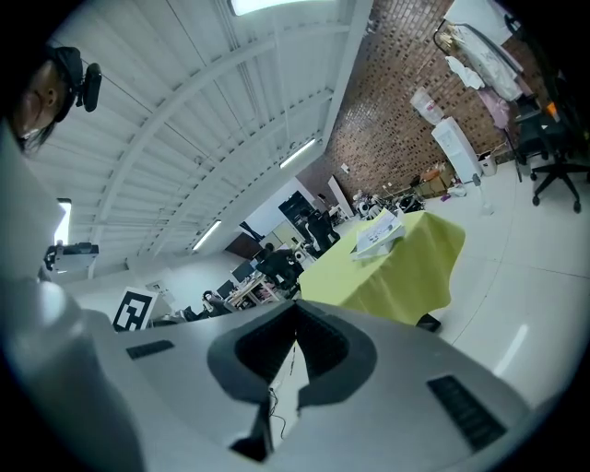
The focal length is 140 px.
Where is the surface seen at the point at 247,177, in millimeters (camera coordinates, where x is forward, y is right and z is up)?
(3571, -1286, 1564)

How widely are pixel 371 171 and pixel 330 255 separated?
11.469ft

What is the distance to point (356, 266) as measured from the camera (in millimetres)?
525

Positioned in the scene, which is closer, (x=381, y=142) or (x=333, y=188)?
(x=381, y=142)

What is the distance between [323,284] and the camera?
61.9 cm

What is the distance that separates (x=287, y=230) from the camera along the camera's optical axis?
685.1cm

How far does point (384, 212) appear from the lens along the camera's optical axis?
570 mm

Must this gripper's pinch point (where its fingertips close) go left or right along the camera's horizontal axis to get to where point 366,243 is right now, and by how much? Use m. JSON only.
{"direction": "right", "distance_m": 0.285}

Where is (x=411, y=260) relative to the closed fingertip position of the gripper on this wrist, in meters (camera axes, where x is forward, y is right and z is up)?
(0.309, 0.432, -0.041)

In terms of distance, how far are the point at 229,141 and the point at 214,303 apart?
2972 millimetres

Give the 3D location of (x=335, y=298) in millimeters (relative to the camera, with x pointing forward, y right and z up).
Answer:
(456, 143, -224)

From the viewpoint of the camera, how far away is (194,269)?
3747 millimetres

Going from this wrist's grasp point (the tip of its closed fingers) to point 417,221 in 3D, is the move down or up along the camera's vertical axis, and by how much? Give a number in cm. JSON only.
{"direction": "up", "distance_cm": 10.1}

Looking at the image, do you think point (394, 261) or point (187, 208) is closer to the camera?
point (394, 261)

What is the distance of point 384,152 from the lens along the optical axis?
2449mm

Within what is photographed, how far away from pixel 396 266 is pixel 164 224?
12.561 feet

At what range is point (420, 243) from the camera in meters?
0.42

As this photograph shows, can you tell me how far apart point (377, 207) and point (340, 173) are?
2818 mm

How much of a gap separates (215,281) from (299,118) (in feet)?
17.48

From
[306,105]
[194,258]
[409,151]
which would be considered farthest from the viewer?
[194,258]

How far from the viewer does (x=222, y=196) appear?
3.46 m

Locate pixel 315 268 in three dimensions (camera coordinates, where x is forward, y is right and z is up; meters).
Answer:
(0.886, 0.138, -0.223)

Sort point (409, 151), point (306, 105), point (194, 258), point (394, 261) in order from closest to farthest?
point (394, 261) → point (409, 151) → point (306, 105) → point (194, 258)

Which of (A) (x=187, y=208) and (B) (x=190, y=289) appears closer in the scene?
(A) (x=187, y=208)

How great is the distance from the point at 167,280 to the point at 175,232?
4.034ft

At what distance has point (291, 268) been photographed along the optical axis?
8.445 feet

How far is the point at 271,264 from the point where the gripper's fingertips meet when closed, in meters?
2.44
